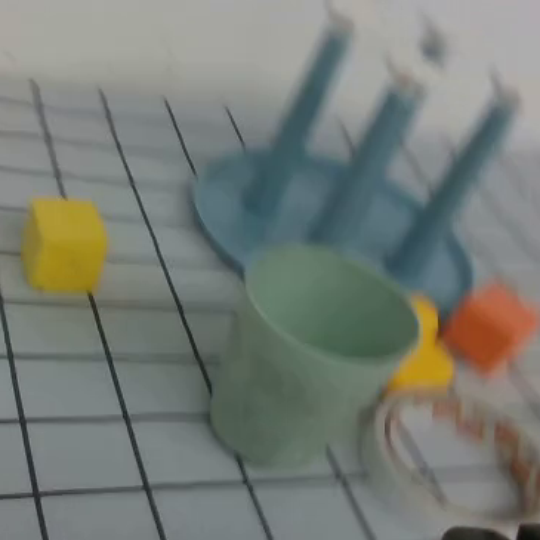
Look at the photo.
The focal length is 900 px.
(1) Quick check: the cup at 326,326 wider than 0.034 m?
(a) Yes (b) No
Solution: (a) Yes
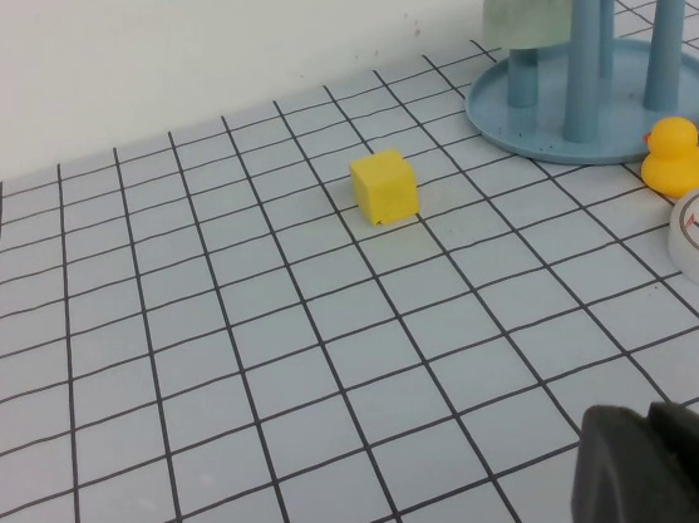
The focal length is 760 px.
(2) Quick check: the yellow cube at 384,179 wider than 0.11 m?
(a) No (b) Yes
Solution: (a) No
